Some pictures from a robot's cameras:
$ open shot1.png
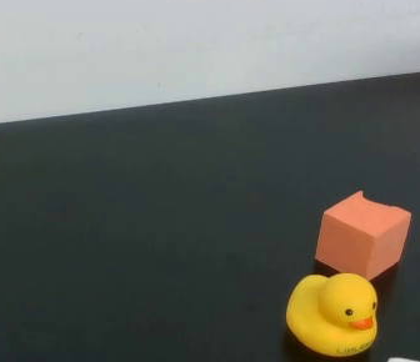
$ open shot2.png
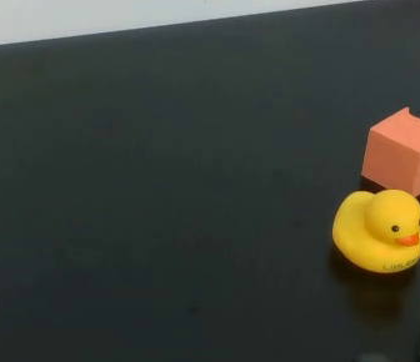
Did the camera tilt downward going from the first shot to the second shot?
yes

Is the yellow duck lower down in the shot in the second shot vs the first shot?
no

